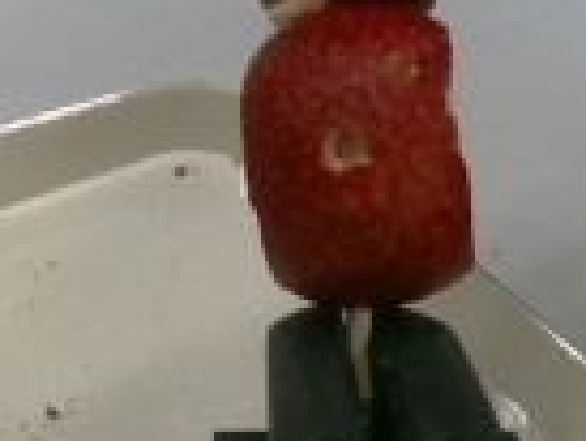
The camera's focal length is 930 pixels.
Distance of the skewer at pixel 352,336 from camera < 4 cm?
no
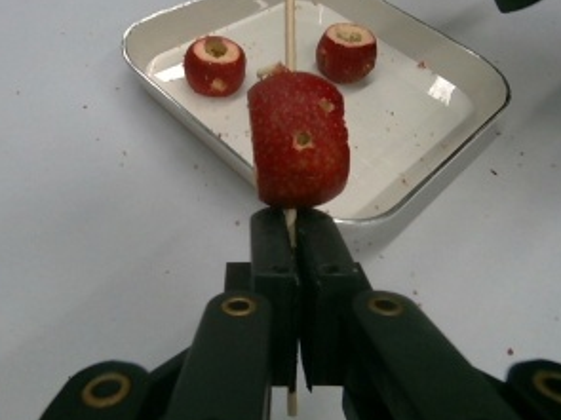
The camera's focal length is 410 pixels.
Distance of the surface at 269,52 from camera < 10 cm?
no
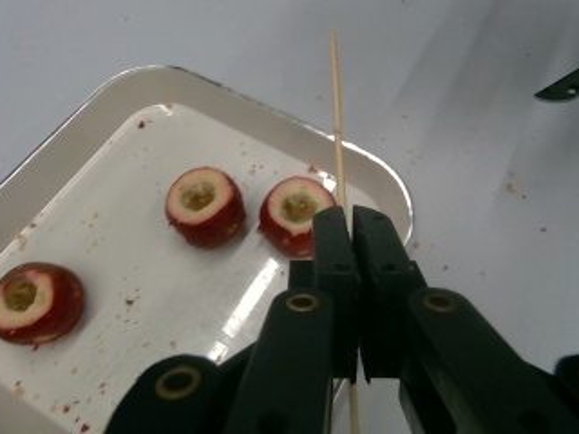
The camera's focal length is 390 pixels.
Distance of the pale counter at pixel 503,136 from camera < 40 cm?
yes
